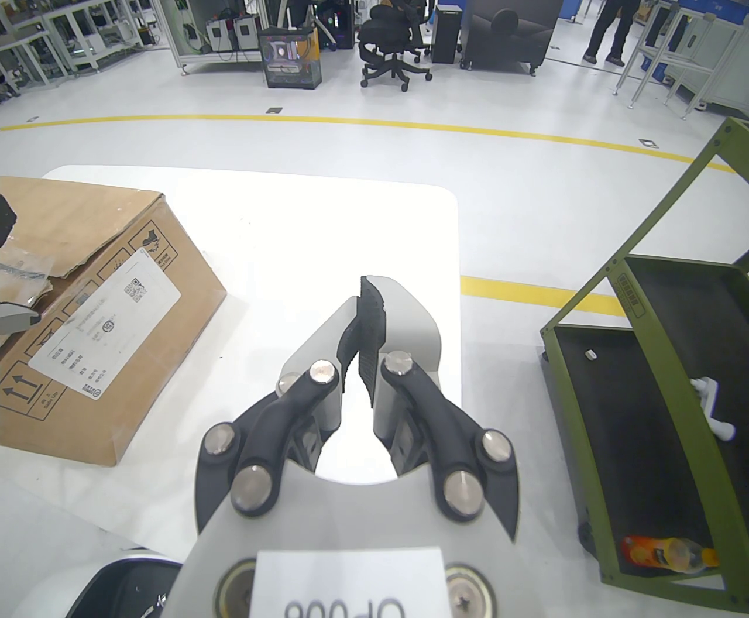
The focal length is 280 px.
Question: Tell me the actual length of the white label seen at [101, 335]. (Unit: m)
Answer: 0.131 metres

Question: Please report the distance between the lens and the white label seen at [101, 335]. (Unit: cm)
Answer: 24.9 centimetres

